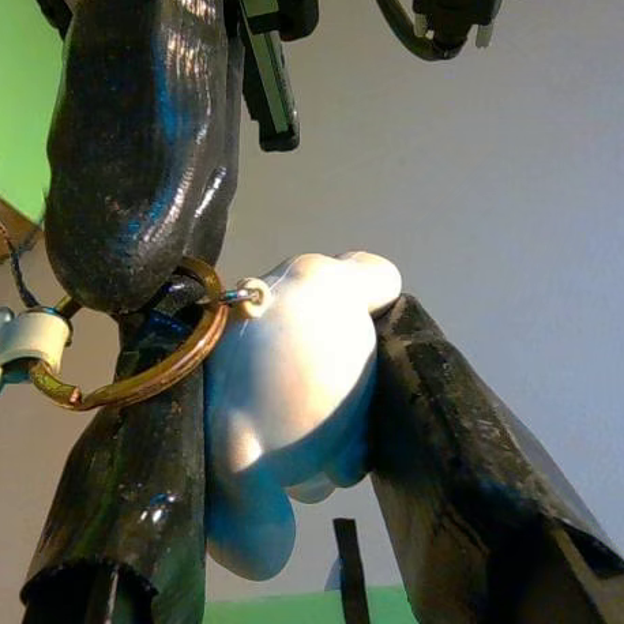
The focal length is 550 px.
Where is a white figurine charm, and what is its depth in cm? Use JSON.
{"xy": [289, 375], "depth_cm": 7.3}
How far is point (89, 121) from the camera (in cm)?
8.2
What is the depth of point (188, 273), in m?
0.079
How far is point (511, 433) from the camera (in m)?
0.061
